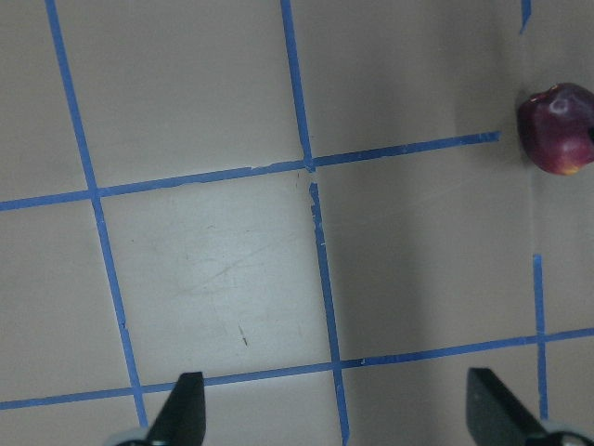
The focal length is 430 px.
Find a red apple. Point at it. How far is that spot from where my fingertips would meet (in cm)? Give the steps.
Where the fingertips would meet: at (332, 379), depth ≈ 16.0 cm
Red apple: at (555, 120), depth ≈ 39.8 cm
Ahead = object depth - fingertip depth = 39.8 - 16.0 = 23.8 cm
Right of the fingertips ≈ 22.5 cm
Down from the fingertips ≈ -15.4 cm
Straight-line distance = sqrt(ahead^2 + right^2 + down^2) = sqrt(23.8^2 + 22.5^2 + (-15.4)^2) = 36.2 cm
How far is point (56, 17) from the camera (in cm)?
43.9
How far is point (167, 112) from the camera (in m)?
0.456
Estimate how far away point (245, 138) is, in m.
0.460
